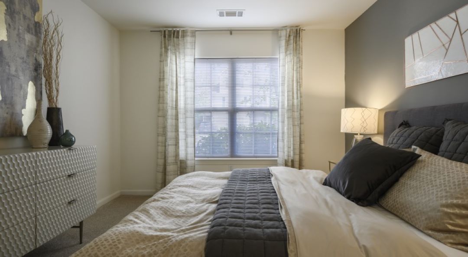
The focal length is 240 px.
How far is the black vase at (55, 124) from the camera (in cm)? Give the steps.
Opposite edges: (53, 107), (57, 146)
Physical span ≈ 36.8 cm
Span in pixels = √((57 - 53)² + (146 - 107)²) = 39 px
Depth = focal length · physical span / span in pixels = 240 · 36.8 / 39 = 226.5 cm
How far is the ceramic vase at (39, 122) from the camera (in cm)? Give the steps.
Opposite edges: (39, 100), (39, 148)
Physical span ≈ 40.5 cm
Span in pixels = 148 - 100 = 48 px
Depth = focal length · physical span / span in pixels = 240 · 40.5 / 48 = 202.5 cm
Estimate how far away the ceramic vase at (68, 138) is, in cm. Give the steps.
Opposite edges: (67, 129), (67, 147)
Physical span ≈ 16.2 cm
Span in pixels = 147 - 129 = 18 px
Depth = focal length · physical span / span in pixels = 240 · 16.2 / 18 = 216.0 cm
